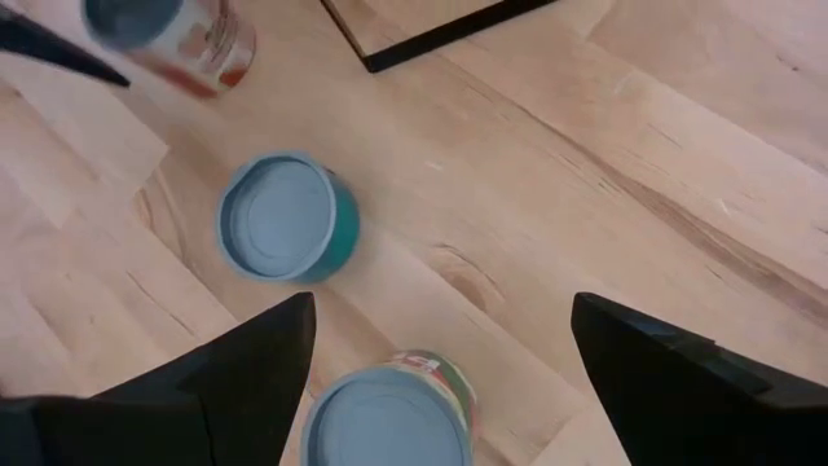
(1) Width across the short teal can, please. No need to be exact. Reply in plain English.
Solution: About 7 cm across.
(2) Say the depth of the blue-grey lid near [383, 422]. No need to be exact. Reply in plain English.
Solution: Maybe 16 cm.
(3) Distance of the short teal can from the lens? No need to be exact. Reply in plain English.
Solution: Estimated at 20 cm.
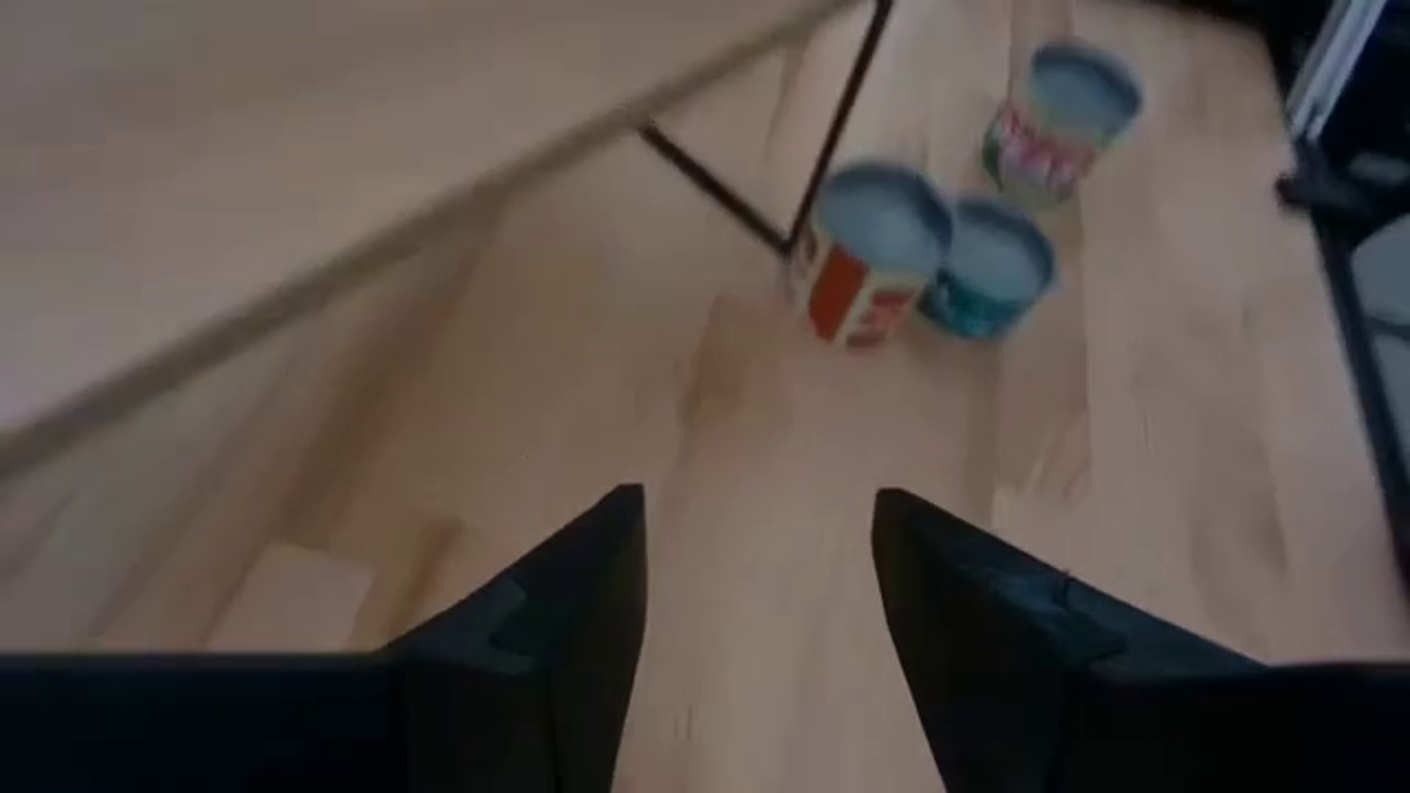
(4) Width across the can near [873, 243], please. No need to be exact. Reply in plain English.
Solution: About 6 cm across.
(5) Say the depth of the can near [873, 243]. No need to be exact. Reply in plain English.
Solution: Maybe 30 cm.
